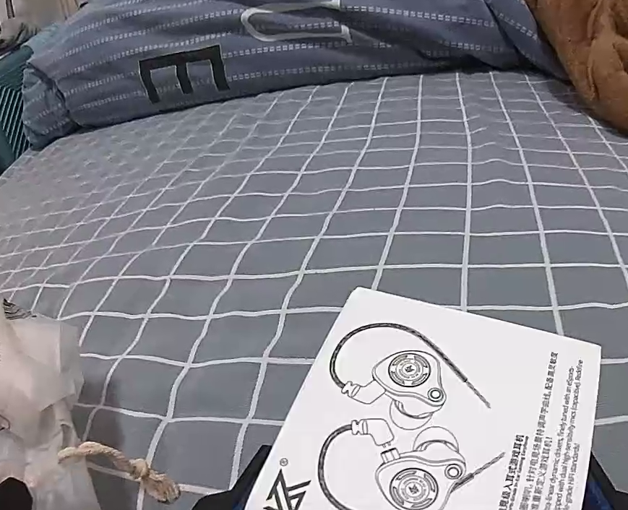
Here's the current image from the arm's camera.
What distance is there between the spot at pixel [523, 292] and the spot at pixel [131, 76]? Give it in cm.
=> About 72.0cm.
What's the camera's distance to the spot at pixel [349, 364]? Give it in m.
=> About 0.106m.
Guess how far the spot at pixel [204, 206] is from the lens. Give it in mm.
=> About 392mm.
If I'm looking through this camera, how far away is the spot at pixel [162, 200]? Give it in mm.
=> About 429mm.
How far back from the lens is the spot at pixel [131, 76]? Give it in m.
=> About 0.685m.
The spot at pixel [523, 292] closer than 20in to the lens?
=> Yes.
